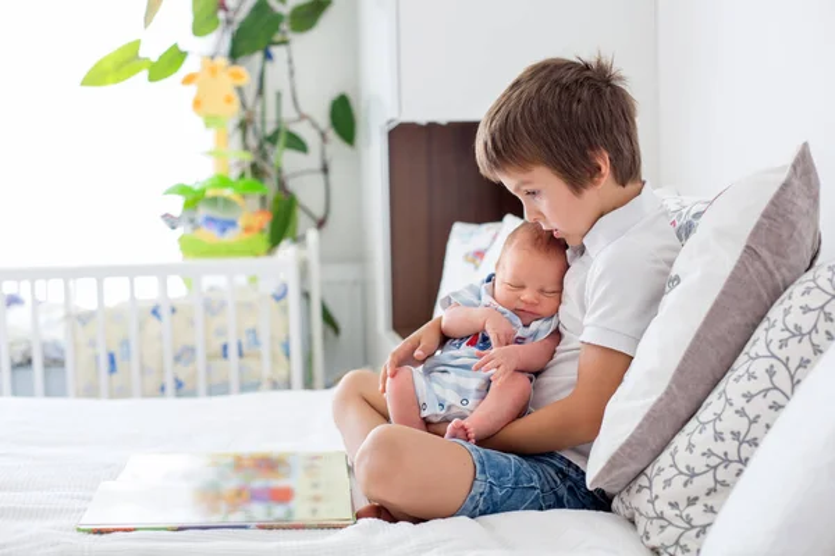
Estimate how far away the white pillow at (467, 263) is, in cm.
207.0
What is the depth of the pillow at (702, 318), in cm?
94.1
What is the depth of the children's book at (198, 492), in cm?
115.8
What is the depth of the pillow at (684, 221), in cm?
121.4
